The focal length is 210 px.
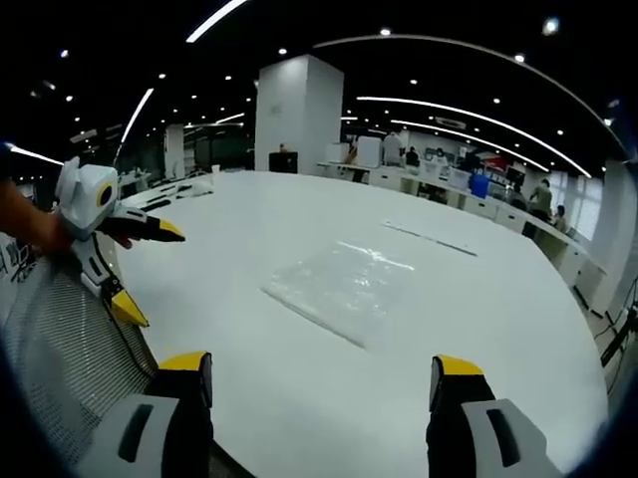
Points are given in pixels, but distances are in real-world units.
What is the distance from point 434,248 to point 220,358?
0.491m

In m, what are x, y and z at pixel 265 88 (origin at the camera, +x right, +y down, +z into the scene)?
(-0.737, -2.244, 2.128)

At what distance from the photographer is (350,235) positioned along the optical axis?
0.487 metres

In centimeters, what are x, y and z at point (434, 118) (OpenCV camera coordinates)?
(296.9, -352.3, 402.7)

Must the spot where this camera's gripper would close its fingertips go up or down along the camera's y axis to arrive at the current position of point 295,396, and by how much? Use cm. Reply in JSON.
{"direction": "down", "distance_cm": 7.5}

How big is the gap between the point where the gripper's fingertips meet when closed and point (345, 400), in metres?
0.085

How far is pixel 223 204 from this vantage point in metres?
0.663

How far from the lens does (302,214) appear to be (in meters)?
0.600

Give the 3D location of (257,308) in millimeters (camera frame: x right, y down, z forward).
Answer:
(-81, 71, 257)

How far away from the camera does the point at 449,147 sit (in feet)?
14.327

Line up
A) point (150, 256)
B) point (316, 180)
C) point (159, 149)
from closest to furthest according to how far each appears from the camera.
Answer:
point (150, 256), point (316, 180), point (159, 149)

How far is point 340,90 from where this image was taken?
2335 millimetres

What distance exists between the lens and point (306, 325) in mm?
240

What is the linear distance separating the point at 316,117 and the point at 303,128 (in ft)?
0.997

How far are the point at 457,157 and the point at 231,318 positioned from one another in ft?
19.622

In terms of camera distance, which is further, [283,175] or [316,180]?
[283,175]

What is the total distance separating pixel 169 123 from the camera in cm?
327.2

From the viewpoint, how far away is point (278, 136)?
2336 mm

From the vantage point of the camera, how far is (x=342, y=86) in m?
2.319

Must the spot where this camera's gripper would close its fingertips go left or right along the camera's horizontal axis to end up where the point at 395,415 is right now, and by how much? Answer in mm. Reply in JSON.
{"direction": "right", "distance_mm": 57}

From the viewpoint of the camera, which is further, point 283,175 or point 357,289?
point 283,175

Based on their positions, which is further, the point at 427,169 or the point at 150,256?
the point at 427,169

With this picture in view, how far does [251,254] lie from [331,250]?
6.07 inches

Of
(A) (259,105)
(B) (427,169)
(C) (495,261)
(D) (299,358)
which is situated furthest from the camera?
(A) (259,105)

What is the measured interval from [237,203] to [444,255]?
0.652 m

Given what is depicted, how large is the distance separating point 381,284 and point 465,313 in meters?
0.149

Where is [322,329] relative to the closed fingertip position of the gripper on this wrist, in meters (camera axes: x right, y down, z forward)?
(-0.008, 0.034, 0.108)
